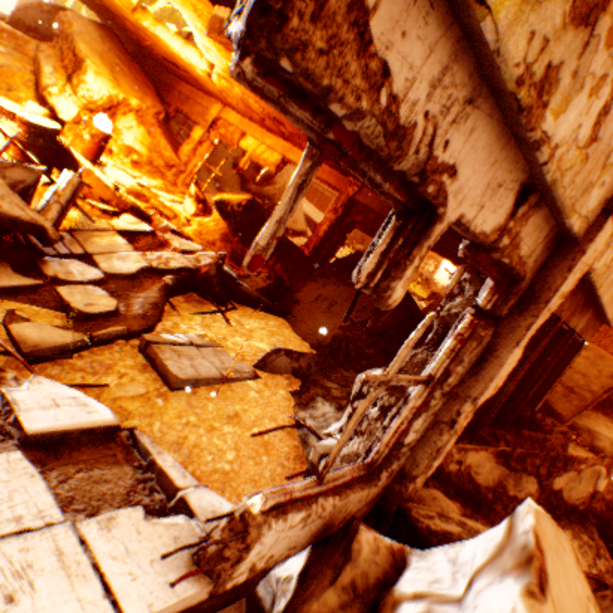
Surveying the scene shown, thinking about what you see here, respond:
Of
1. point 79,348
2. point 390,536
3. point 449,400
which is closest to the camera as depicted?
point 449,400

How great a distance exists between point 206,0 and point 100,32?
7.98 metres

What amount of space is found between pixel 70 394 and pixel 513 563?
2543mm

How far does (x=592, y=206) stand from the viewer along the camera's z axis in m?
2.59

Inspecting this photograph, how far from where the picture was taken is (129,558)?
2.14 meters

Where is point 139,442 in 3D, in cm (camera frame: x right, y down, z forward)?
(-97, 80, 288)

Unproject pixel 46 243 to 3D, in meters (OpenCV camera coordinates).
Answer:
(-2.59, -0.62, 5.09)

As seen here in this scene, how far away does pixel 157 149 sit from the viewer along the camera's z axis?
12.5 meters

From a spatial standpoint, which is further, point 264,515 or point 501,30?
point 264,515

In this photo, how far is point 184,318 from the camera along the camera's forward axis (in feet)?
18.0

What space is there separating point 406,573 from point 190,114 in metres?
13.3

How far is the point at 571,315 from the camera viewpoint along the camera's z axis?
479 cm

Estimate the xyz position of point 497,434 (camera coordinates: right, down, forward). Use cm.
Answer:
(213, 143, 508)

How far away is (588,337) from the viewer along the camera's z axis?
6787 millimetres

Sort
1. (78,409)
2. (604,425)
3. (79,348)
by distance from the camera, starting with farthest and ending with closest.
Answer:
(604,425) > (79,348) > (78,409)

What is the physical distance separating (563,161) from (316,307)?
17.4 ft

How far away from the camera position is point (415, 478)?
10.5 ft

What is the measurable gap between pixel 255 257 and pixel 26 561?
159 centimetres

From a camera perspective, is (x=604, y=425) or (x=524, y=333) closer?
(x=524, y=333)

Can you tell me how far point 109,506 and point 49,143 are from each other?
647 centimetres

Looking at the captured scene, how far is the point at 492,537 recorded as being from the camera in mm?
2169

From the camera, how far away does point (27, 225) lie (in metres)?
4.91

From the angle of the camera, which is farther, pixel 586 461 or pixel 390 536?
pixel 586 461
